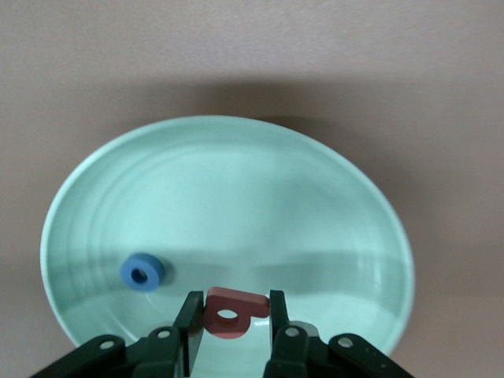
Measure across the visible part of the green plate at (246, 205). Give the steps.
True span ≈ 17.8 cm
Edge pixels: (44, 227), (406, 236)
Apparent span = √((406 − 44)² + (236 − 227)²) = 362 px
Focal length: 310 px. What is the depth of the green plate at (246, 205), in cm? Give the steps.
Distance from the camera = focal length × true span ÷ apparent span = 310 × 17.8 ÷ 362 = 15.2 cm
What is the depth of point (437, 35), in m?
0.135
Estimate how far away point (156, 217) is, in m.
0.174
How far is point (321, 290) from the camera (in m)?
0.186
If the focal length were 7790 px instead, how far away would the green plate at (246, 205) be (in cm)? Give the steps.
Distance from the camera = focal length × true span ÷ apparent span = 7790 × 17.8 ÷ 362 = 383.0 cm
